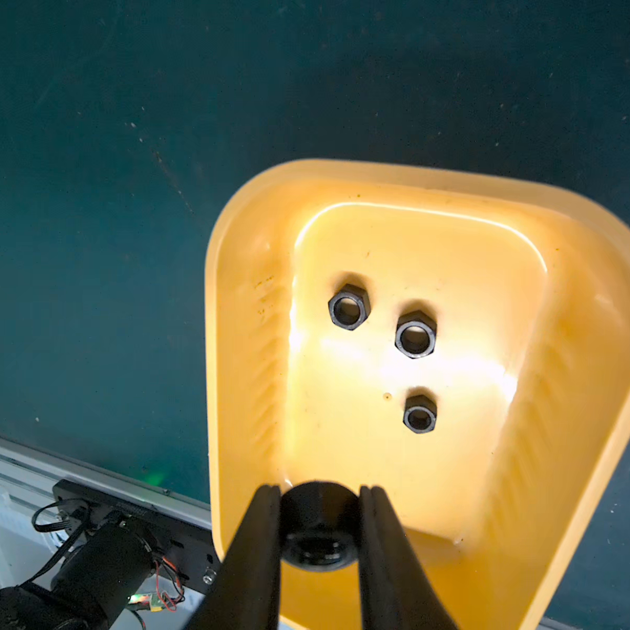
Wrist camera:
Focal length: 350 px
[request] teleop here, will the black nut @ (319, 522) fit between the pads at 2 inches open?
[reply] Yes
